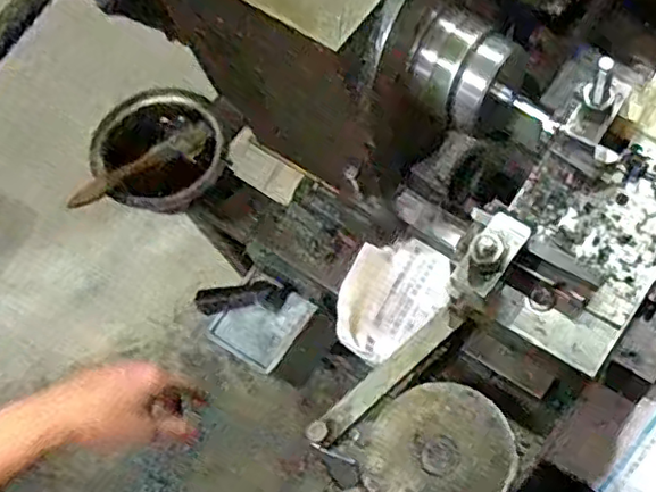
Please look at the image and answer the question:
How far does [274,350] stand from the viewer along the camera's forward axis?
2.470 ft

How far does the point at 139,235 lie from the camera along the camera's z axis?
177.5cm

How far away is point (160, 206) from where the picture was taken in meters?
0.734

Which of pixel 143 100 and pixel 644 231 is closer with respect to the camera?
pixel 644 231

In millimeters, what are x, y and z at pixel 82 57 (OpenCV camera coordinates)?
(-493, -377, 1667)

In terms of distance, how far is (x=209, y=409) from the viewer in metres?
1.374

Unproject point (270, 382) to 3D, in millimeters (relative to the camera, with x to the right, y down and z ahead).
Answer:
(-110, 282, 1389)

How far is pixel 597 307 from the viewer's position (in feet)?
1.365

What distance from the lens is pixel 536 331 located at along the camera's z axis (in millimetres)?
424

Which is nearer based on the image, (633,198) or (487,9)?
(633,198)

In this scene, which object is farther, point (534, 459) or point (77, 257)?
point (77, 257)

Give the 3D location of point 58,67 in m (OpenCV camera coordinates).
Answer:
(-0.535, -0.349, 1.649)

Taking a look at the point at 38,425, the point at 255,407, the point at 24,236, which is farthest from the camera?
the point at 24,236

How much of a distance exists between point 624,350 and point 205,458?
1083 mm

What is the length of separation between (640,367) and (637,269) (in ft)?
0.252

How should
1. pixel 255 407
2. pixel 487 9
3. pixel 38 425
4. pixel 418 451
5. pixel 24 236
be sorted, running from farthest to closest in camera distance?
pixel 24 236
pixel 255 407
pixel 487 9
pixel 38 425
pixel 418 451

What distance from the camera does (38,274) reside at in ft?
5.811

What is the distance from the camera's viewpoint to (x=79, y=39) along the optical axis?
1.621 meters

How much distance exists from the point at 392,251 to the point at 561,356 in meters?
0.263

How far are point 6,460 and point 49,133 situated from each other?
137.1 cm

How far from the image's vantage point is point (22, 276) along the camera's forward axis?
5.788 ft

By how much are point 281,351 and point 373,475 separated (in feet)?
1.089

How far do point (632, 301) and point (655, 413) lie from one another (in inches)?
6.90
